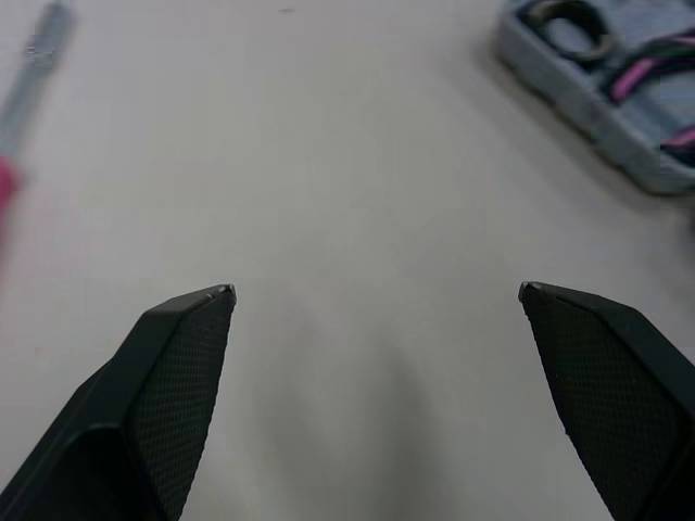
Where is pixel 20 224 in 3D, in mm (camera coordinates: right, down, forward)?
(-122, -15, 158)

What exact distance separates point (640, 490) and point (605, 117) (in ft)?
0.544

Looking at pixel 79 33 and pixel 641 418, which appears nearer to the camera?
pixel 641 418

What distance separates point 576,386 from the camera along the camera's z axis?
0.257 feet

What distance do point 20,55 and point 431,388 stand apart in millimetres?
226

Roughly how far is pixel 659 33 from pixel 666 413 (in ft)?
0.788

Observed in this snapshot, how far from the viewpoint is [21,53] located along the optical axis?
19.0 centimetres

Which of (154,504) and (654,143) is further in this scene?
(654,143)

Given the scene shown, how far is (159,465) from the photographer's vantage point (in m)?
0.062

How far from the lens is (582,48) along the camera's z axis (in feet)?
0.653

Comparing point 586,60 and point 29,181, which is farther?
point 586,60

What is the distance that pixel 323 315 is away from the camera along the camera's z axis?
15.1 cm

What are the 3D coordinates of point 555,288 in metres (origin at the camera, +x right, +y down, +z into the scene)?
(0.046, 0.005, 0.092)

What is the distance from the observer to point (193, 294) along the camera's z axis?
0.289 feet

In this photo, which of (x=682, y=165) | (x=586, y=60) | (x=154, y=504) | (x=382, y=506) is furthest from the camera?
(x=586, y=60)

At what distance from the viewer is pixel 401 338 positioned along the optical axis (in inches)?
5.93

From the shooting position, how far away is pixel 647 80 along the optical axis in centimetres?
19.6

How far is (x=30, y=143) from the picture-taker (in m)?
0.172

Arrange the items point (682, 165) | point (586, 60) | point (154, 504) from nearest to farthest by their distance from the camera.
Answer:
point (154, 504)
point (682, 165)
point (586, 60)

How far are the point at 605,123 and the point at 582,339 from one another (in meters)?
0.145

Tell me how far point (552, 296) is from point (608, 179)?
13.0cm

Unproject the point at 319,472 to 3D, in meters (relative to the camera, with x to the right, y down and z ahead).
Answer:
(-0.008, 0.064, 0.130)

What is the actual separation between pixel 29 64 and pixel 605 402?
0.245 metres
